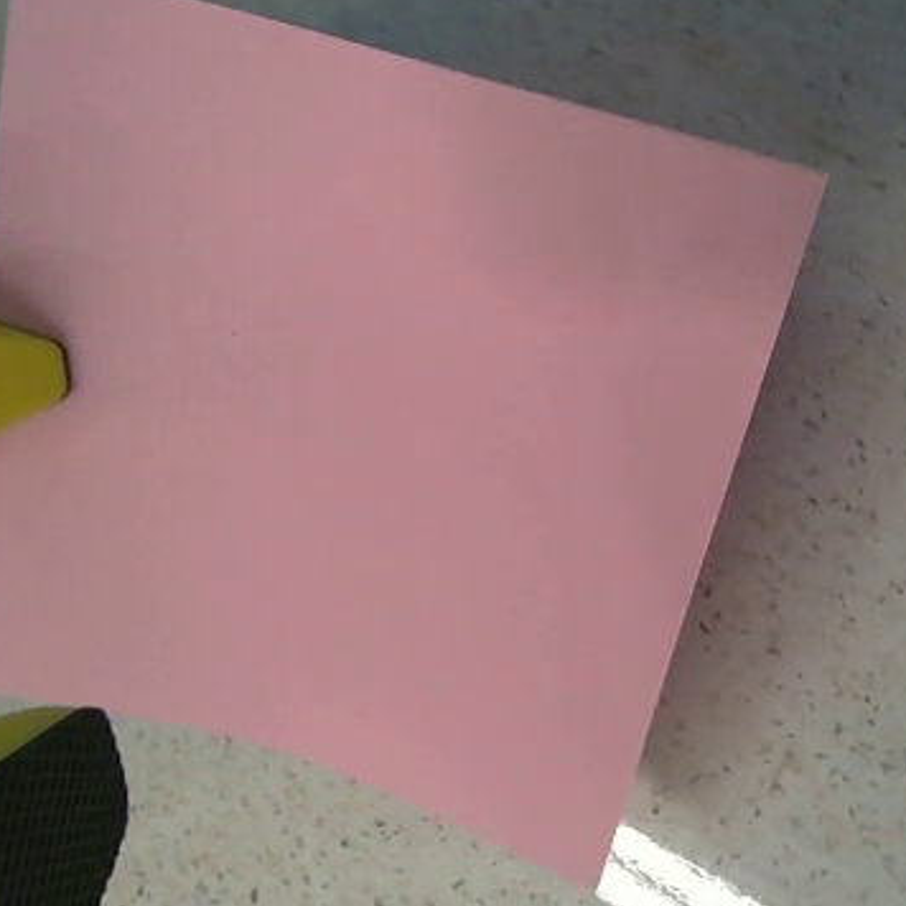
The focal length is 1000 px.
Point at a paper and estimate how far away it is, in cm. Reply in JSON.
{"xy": [416, 332], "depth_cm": 22.9}
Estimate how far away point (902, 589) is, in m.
0.259
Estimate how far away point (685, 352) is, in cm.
21.4
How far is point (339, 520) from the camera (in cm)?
24.5
